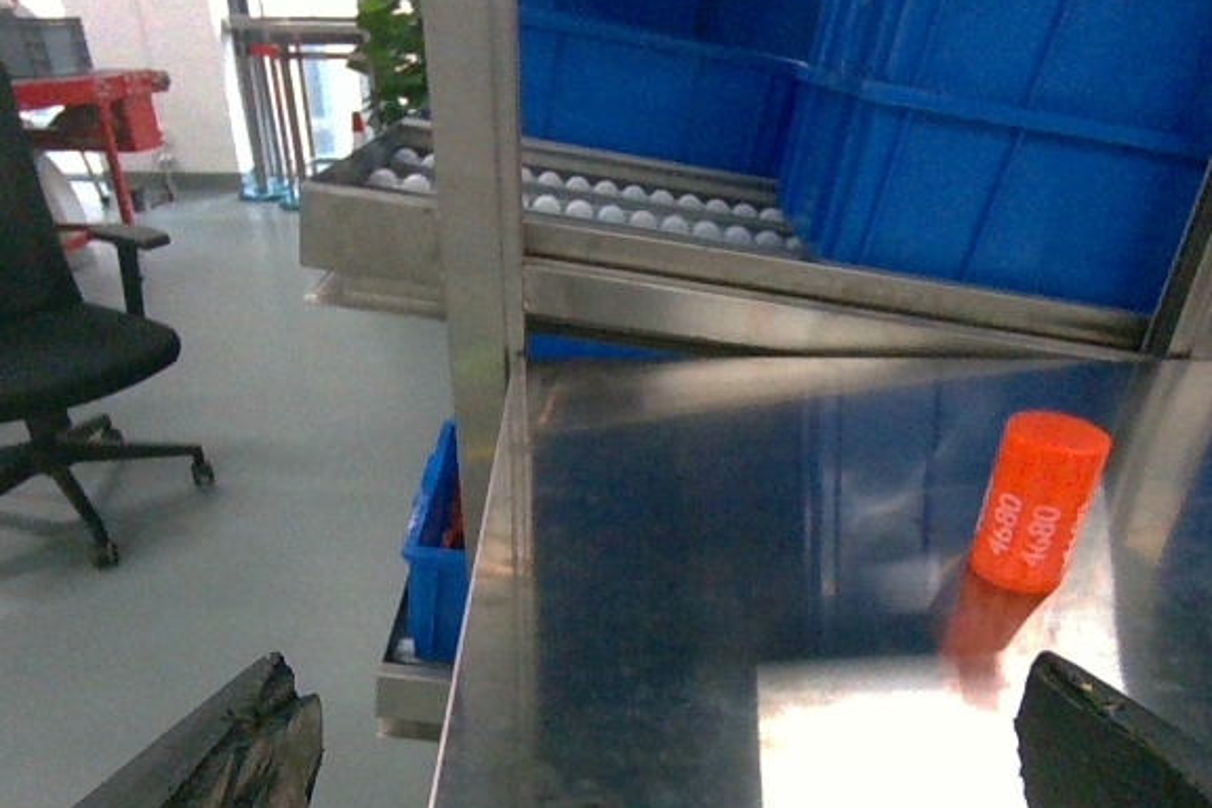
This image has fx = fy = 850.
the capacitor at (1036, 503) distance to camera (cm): 40.8
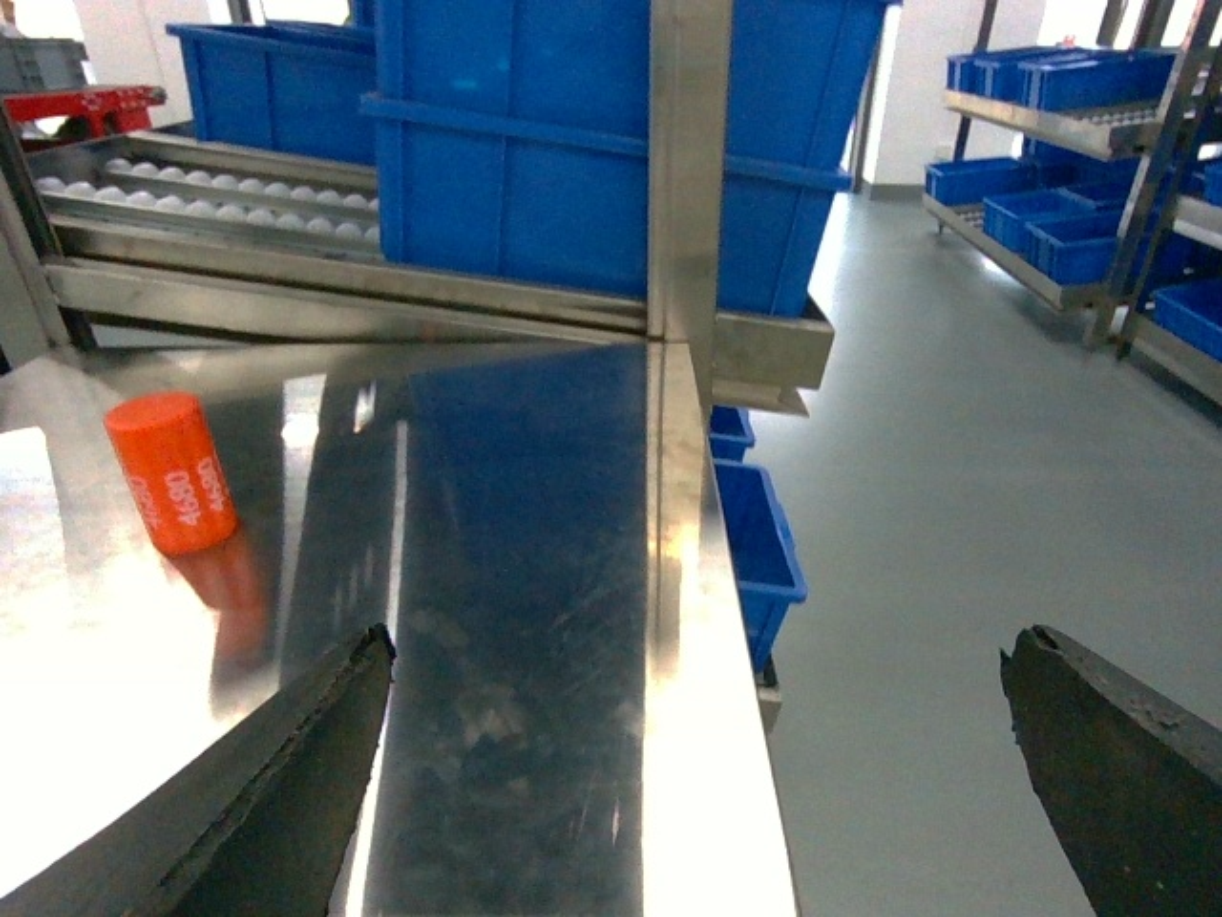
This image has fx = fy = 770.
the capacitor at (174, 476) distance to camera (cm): 41.8
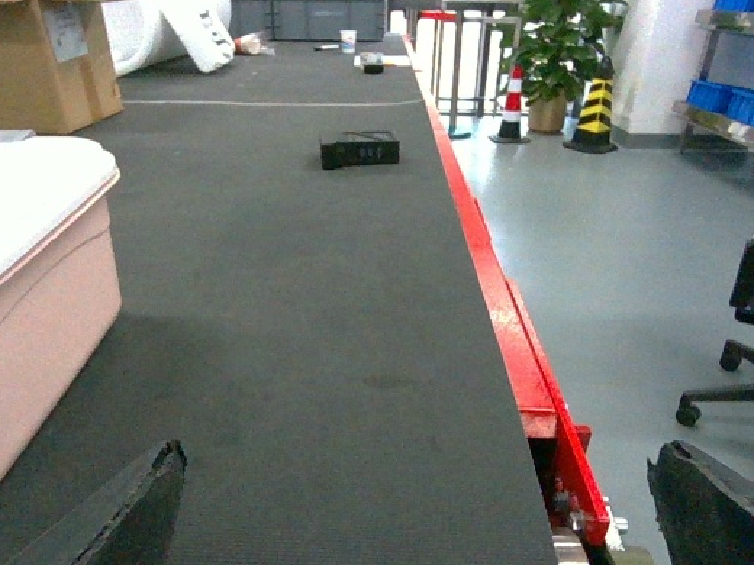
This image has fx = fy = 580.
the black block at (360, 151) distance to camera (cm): 98.4
